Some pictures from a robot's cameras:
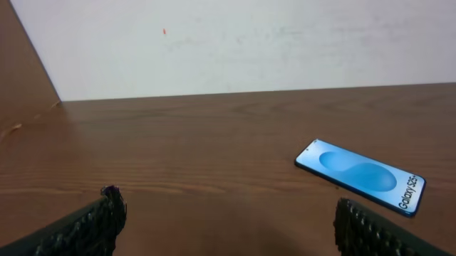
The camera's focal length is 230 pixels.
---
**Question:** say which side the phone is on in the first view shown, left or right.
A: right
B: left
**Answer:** A

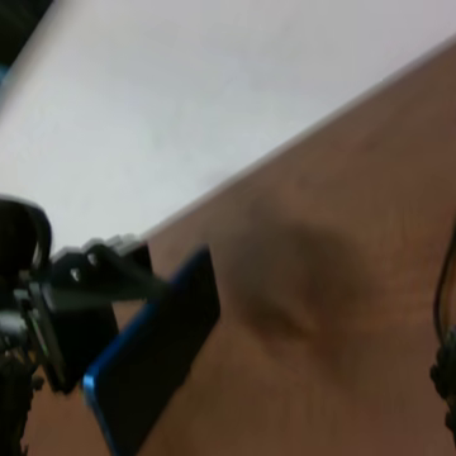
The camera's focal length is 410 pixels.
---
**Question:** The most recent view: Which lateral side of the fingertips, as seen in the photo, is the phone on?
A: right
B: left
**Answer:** B

